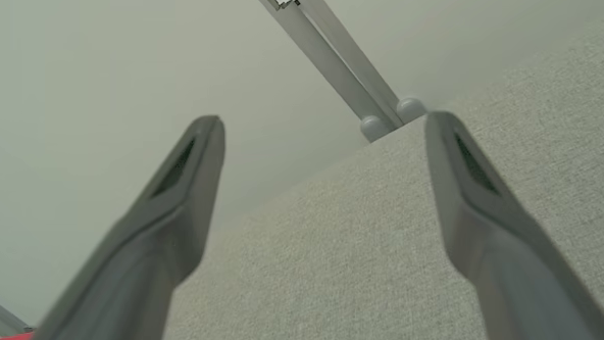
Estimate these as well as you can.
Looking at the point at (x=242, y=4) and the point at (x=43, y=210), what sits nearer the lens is the point at (x=242, y=4).
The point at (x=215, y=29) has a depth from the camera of 0.756 m.
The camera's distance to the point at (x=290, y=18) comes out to 0.733 m.
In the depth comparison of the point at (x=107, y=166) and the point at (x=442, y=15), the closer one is the point at (x=442, y=15).
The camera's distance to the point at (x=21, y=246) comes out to 1.103 m.
